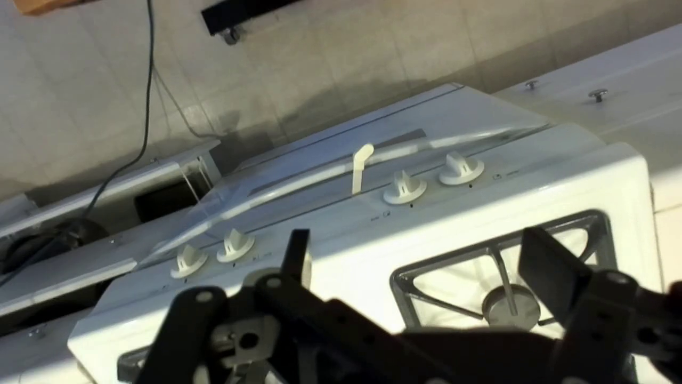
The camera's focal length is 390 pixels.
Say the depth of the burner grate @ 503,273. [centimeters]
~45.4 centimeters
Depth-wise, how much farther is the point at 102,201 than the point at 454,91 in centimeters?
~21.8 centimeters
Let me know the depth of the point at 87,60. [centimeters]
~130.4 centimeters
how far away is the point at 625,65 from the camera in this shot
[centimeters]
~90.1 centimeters
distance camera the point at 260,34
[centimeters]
~125.9 centimeters
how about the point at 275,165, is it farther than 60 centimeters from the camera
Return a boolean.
true
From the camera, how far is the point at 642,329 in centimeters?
~11.3 centimeters
